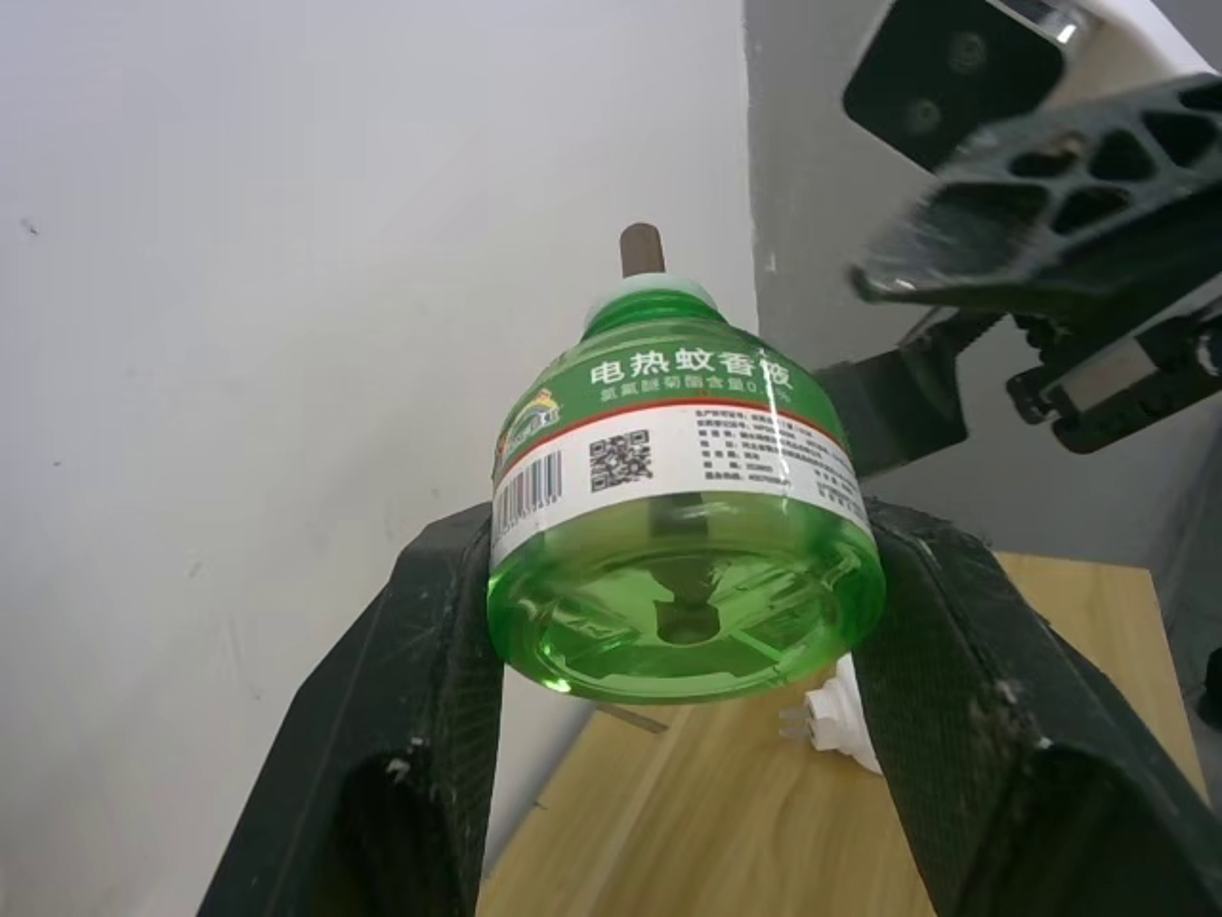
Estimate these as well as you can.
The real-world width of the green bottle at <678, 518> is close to 4.5 cm.
